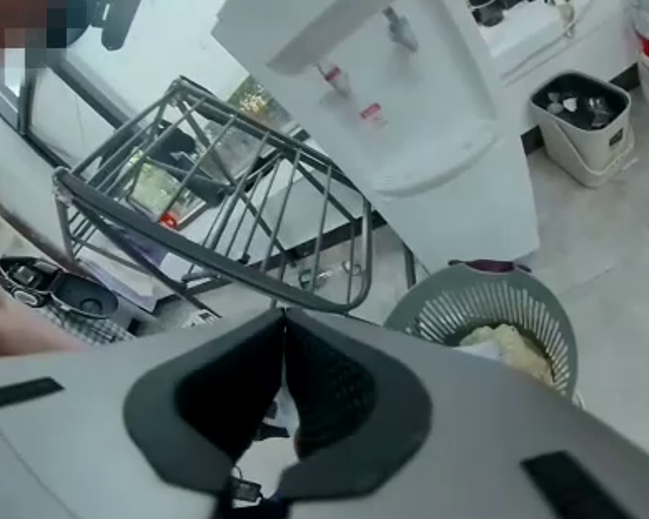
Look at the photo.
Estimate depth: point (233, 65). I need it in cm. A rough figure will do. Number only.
80
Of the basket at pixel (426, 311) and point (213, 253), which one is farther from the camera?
basket at pixel (426, 311)
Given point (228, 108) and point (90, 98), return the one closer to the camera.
point (228, 108)
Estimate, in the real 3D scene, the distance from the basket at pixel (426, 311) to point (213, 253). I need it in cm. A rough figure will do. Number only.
44
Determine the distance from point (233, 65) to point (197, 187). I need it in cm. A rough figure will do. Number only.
72
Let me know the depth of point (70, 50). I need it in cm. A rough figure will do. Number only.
61
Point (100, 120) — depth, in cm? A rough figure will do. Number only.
94
